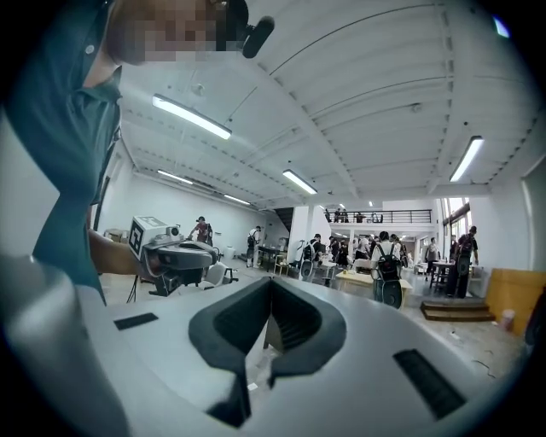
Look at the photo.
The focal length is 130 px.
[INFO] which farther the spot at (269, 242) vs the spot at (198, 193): the spot at (269, 242)
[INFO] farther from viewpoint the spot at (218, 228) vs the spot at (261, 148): the spot at (218, 228)
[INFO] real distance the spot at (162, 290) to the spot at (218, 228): 5.3 m
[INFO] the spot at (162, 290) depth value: 0.2 m
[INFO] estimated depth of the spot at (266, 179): 3.4 m
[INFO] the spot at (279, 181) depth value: 3.6 m
